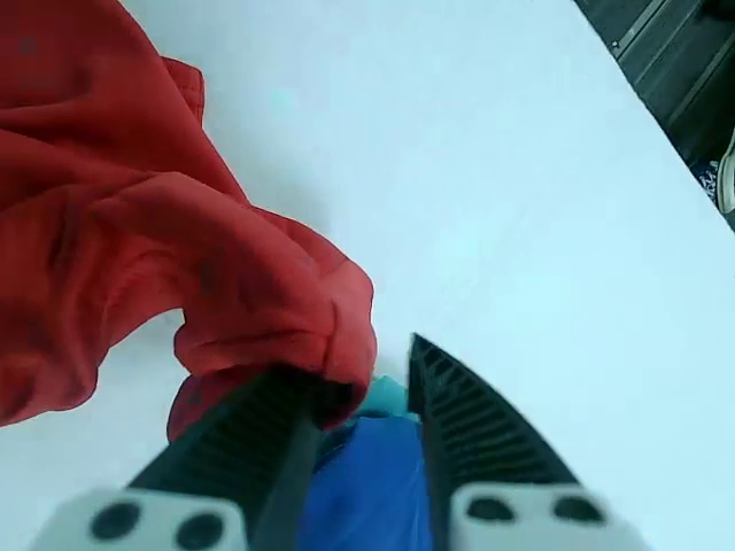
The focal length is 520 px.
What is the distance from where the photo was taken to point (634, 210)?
0.355m

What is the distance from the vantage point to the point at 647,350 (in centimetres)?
36.3

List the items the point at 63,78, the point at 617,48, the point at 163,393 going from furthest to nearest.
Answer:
the point at 617,48 > the point at 163,393 > the point at 63,78

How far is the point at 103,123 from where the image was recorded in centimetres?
20.5

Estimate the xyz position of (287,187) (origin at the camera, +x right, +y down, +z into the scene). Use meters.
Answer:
(-0.047, -0.046, 0.268)

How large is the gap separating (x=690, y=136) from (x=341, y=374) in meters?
1.505

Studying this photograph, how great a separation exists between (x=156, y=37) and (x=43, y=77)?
0.059 m

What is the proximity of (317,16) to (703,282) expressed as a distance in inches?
12.73

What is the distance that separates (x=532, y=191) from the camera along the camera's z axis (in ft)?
1.062

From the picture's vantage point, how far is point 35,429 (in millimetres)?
235

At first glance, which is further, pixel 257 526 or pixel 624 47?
pixel 624 47

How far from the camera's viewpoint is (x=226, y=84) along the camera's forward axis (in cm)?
25.5

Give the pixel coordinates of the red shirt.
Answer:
(151, 251)

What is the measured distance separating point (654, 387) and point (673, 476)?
0.233 feet

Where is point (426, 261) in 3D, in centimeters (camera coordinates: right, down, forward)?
(2.8, -0.9, 29.8)

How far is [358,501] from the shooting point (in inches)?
9.13

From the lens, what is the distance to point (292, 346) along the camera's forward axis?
123mm

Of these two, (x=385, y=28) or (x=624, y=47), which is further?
(x=624, y=47)
